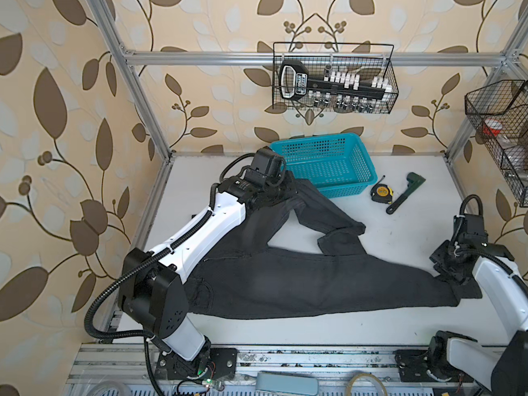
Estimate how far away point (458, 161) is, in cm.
124.3
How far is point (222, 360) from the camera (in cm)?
76.1
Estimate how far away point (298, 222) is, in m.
0.851
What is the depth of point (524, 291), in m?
0.493
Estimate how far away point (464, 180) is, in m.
1.199
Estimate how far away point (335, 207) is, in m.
0.862
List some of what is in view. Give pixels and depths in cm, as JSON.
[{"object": "yellow black tape measure", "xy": [381, 193], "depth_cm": 107.2}, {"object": "dark green pipe wrench", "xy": [414, 179], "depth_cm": 112.8}]
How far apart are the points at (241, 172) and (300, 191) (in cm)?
25.1
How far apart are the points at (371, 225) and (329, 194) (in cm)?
19.2
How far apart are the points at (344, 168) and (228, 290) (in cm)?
63.0
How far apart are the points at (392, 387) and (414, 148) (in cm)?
87.3
